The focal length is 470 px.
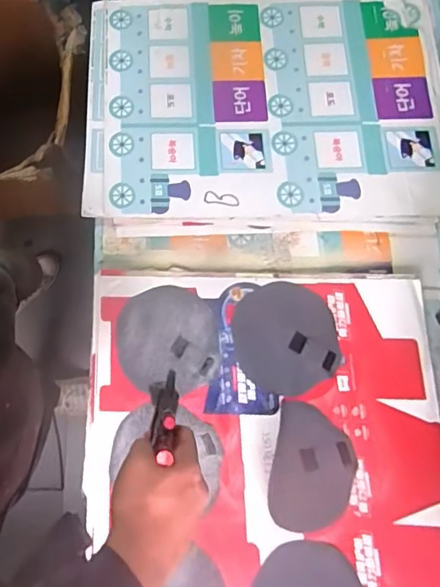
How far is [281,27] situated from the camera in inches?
30.51

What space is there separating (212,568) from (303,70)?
73.9 centimetres

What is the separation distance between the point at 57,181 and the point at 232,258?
0.424m

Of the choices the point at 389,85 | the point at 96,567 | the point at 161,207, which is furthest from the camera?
the point at 389,85

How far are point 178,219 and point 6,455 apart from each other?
0.402 m

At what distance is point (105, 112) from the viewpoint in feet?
2.312

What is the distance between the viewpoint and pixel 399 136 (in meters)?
0.804

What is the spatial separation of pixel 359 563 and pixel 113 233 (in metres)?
0.529

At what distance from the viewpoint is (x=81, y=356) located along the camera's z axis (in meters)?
1.419

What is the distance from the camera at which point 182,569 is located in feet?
2.383

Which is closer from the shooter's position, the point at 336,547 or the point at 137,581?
the point at 137,581

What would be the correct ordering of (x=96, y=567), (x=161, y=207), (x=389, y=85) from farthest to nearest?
(x=389, y=85)
(x=161, y=207)
(x=96, y=567)

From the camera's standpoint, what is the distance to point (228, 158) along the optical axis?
750 mm

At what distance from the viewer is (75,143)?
0.865m

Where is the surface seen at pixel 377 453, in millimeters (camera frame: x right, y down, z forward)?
(192, 192, 781)

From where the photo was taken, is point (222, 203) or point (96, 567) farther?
point (222, 203)

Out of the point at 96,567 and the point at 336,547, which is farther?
the point at 336,547

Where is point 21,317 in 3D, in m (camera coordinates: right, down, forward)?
(-0.618, 0.066, 1.417)

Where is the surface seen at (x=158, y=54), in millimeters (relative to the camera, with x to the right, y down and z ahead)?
(-100, -410, 729)

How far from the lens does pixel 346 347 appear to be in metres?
0.768

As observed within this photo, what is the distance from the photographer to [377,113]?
2.630 feet

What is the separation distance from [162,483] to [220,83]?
585mm

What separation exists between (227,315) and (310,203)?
21.9 centimetres
